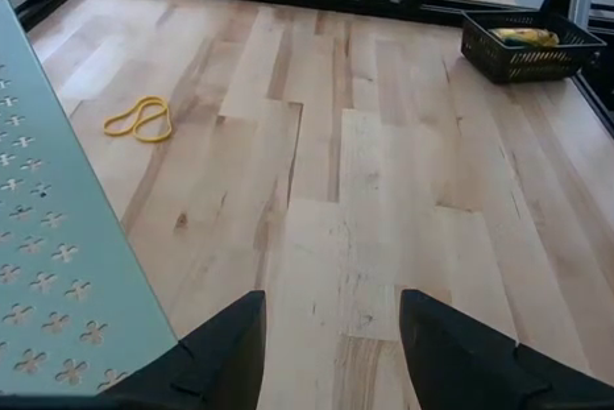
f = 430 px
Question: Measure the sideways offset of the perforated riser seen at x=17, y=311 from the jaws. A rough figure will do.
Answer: Left: 0.09 m

